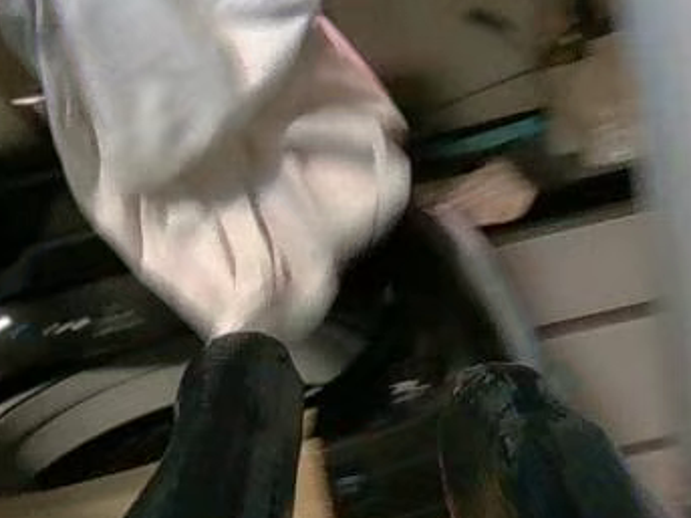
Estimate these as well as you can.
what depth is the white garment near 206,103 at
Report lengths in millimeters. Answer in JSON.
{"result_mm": 387}

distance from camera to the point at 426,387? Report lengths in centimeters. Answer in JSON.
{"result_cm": 44.6}

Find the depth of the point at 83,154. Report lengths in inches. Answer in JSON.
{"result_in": 16.2}

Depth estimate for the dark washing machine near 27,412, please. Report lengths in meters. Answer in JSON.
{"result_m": 0.614}

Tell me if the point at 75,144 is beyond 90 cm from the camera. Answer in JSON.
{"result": false}

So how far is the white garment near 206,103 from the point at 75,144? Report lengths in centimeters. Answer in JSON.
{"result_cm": 7.5}

